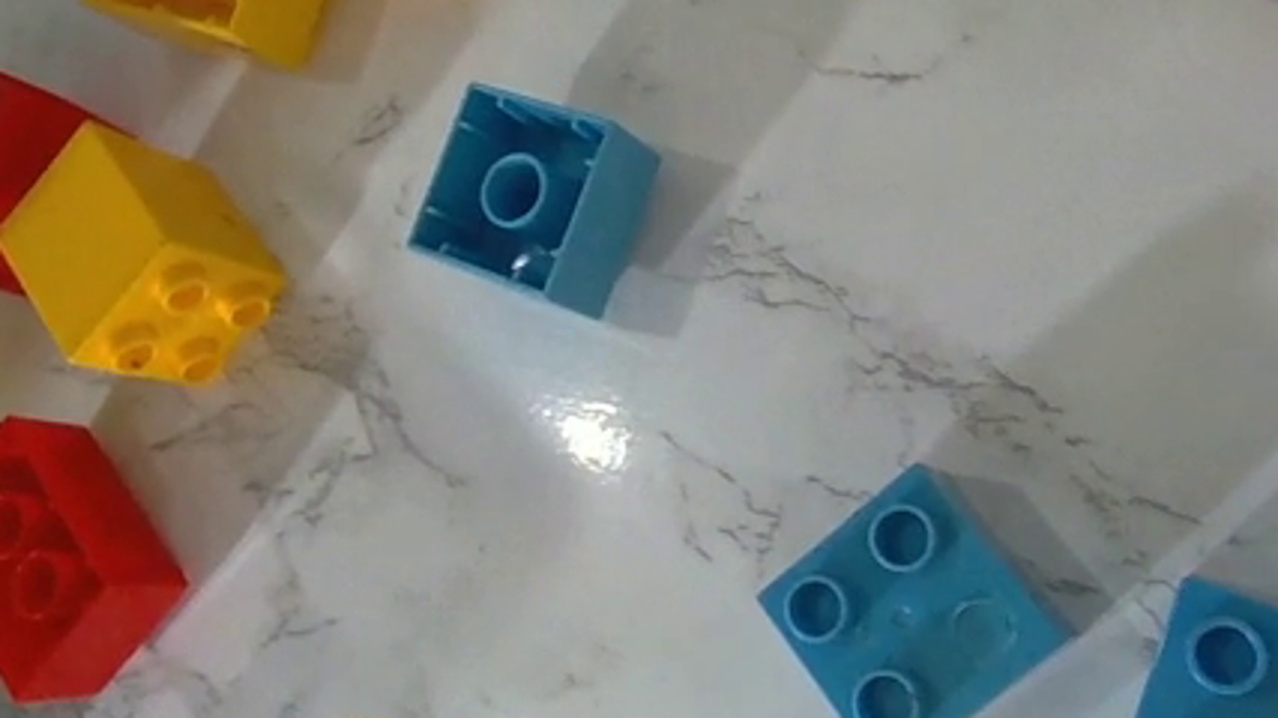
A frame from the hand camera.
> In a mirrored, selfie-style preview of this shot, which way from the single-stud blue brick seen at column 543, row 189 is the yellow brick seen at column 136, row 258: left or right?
right
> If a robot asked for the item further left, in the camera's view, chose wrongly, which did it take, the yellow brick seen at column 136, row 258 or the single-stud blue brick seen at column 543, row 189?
the single-stud blue brick
